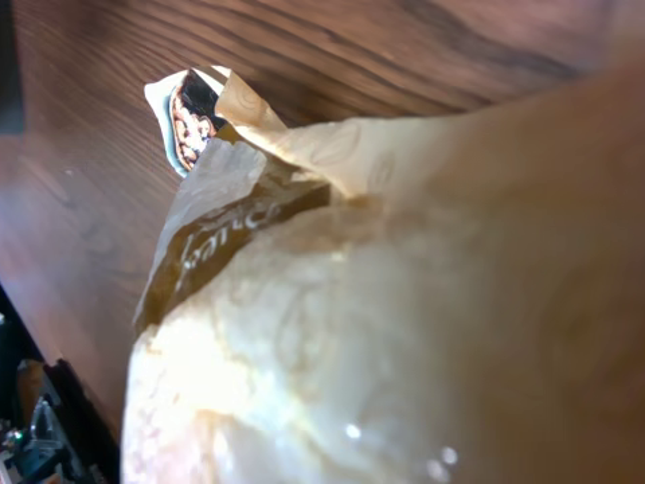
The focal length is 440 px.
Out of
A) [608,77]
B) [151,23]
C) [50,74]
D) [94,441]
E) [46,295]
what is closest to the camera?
[608,77]

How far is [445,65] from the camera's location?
101 millimetres

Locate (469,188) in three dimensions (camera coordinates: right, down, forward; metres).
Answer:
(0.031, -0.011, 0.092)

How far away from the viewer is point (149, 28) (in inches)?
7.21

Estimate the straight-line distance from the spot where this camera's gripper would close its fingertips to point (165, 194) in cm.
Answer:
14.3

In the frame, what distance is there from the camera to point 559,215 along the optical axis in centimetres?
8.4

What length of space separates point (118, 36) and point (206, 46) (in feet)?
0.239

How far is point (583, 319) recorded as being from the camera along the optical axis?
8.2 centimetres

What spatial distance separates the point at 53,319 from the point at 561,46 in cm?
46.6

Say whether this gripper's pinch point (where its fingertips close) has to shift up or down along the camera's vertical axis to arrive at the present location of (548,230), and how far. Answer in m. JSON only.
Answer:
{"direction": "up", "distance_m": 0.037}

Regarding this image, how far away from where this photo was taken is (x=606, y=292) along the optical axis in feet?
0.264

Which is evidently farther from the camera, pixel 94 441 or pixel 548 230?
pixel 94 441

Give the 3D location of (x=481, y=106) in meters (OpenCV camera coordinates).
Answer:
(0.035, -0.030, 0.097)

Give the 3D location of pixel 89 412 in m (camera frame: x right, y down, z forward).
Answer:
(-0.211, 0.154, 0.387)

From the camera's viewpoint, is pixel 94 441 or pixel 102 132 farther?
pixel 94 441

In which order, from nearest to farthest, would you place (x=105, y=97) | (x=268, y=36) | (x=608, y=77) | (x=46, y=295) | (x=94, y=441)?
(x=608, y=77)
(x=268, y=36)
(x=105, y=97)
(x=94, y=441)
(x=46, y=295)

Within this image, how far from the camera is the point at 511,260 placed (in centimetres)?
8.5

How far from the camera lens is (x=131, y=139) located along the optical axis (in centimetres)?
21.8

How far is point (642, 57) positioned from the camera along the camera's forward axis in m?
0.077

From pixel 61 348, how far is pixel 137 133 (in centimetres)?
31.1

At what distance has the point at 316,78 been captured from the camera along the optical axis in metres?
0.128

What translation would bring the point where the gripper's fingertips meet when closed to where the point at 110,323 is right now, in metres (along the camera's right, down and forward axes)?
(-0.146, 0.023, 0.207)

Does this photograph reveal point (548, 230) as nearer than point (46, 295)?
Yes

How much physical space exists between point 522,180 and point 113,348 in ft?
1.005

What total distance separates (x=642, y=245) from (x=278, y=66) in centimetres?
10.8

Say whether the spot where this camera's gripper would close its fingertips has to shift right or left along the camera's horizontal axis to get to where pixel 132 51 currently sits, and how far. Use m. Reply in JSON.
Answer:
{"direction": "left", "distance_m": 0.085}
